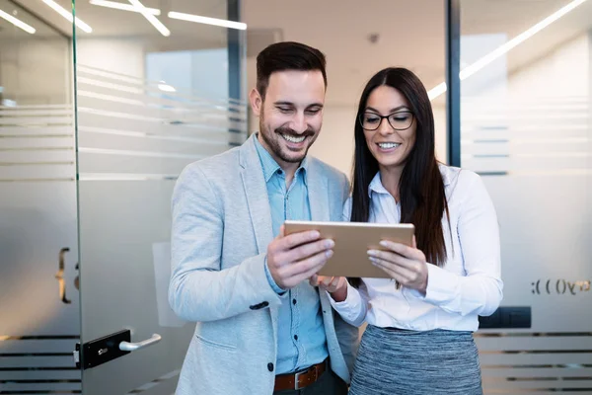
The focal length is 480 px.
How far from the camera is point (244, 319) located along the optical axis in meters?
1.56

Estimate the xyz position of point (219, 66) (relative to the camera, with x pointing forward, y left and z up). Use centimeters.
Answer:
(298, 47, 81)

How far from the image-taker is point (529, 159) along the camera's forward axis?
2.60 meters

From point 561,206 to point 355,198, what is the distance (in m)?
1.40

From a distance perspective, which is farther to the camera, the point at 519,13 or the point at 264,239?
the point at 519,13

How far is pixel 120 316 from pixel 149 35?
1.43 meters

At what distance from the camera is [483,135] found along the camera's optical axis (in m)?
2.64

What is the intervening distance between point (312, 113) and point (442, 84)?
1.66 metres

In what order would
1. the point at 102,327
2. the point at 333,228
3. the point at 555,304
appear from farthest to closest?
the point at 555,304
the point at 102,327
the point at 333,228

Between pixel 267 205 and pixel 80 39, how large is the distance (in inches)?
43.9

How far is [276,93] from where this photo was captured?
170 cm

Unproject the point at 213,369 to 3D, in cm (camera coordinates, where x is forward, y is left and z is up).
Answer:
(156, 27, -56)

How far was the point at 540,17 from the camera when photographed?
2594 millimetres

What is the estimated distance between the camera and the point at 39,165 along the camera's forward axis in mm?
3045

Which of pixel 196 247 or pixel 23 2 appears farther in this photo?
pixel 23 2

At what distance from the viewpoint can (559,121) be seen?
8.51 feet

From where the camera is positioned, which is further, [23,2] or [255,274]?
[23,2]

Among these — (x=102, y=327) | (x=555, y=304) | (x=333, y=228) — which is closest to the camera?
(x=333, y=228)

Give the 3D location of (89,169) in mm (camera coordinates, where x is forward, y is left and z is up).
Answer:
(2031, 872, 119)

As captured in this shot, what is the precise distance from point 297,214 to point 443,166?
56 centimetres

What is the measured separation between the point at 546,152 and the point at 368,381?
1.70 m

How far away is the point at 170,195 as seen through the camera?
2.53 m

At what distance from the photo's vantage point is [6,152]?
300cm
